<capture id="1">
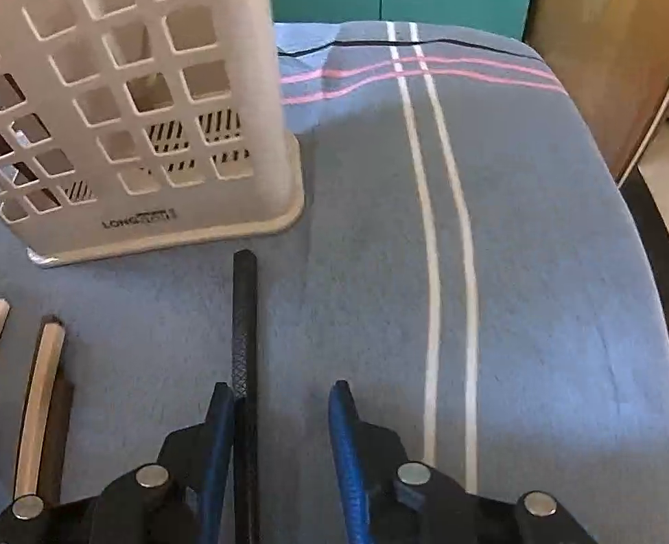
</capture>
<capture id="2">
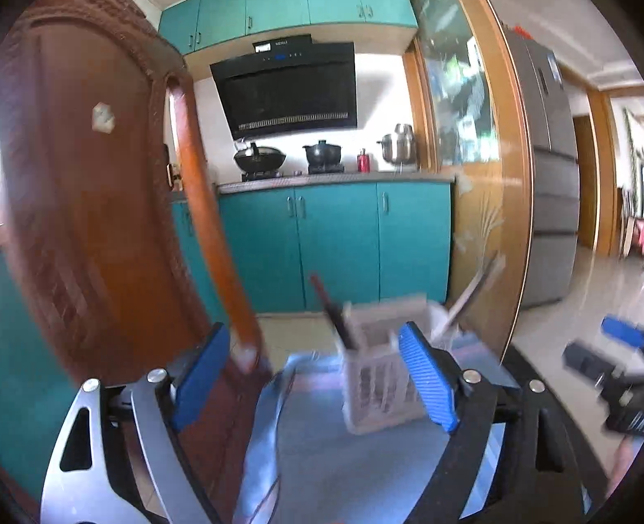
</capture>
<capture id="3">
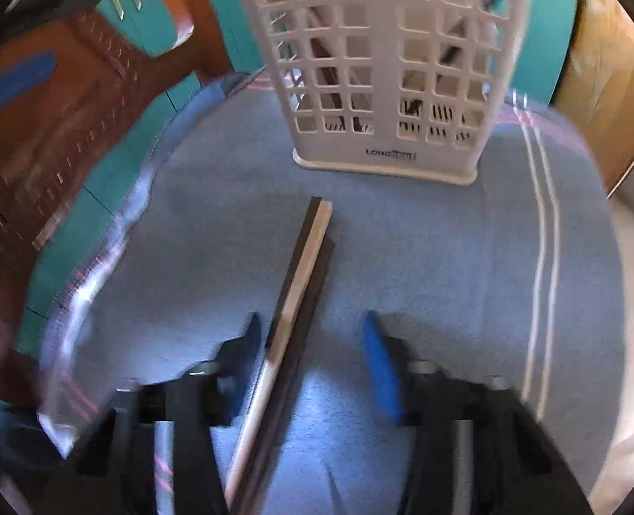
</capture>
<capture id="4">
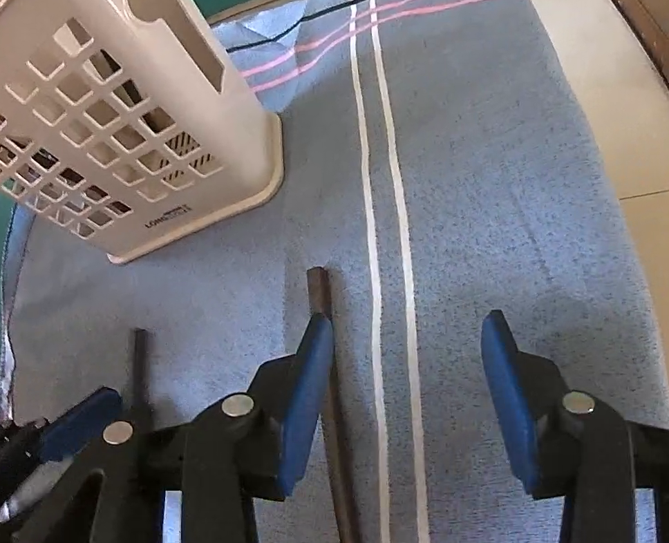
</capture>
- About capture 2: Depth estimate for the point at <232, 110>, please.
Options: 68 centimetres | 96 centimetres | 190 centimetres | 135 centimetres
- 135 centimetres
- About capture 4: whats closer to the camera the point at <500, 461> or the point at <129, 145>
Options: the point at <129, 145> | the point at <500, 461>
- the point at <500, 461>
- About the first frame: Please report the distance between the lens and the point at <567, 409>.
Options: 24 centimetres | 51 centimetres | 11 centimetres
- 11 centimetres
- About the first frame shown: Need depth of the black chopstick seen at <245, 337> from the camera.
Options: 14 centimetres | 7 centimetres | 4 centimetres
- 14 centimetres
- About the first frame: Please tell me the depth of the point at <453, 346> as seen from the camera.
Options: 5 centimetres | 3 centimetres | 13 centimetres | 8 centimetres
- 13 centimetres
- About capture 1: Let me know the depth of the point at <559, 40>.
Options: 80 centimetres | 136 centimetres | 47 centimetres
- 80 centimetres
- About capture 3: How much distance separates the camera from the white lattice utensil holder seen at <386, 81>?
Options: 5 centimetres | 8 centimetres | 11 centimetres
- 11 centimetres
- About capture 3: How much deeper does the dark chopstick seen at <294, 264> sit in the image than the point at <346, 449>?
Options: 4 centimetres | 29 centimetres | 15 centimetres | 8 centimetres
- 4 centimetres
